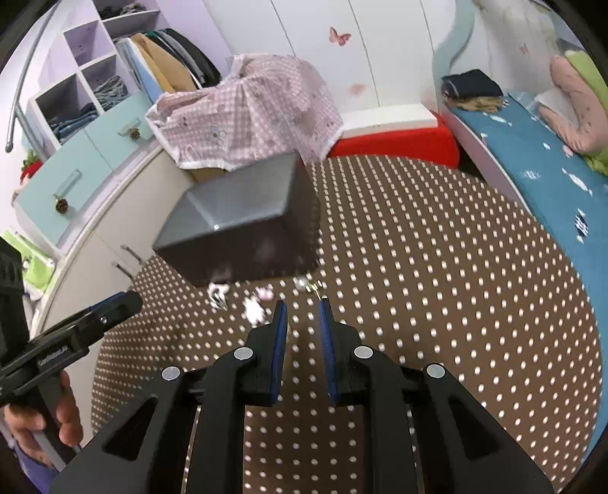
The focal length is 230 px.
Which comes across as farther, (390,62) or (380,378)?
(390,62)

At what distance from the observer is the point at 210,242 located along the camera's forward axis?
175mm

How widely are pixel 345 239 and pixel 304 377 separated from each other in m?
0.12

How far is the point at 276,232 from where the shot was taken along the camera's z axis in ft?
0.53

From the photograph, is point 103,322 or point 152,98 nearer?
point 103,322

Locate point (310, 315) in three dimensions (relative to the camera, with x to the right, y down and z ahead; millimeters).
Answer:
(8, 47, 174)

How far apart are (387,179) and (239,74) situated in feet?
4.14

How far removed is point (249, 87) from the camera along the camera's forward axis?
1.977 ft

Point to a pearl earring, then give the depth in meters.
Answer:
(304, 283), 0.184 meters

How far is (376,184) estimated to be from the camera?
23.9 centimetres

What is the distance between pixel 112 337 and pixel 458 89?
1508 mm

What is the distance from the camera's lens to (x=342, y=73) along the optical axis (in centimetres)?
106.1

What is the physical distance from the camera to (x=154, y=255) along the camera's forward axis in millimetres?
324

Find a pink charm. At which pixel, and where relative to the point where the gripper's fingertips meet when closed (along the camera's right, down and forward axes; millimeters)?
(263,293), offset (-31, -3, 63)

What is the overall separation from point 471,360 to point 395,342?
2.17 inches

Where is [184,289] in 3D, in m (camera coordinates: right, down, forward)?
(-0.131, 0.042, 0.245)

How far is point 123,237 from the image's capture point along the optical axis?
639 mm

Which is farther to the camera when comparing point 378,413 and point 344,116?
point 344,116

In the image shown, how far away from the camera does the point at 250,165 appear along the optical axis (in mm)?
222
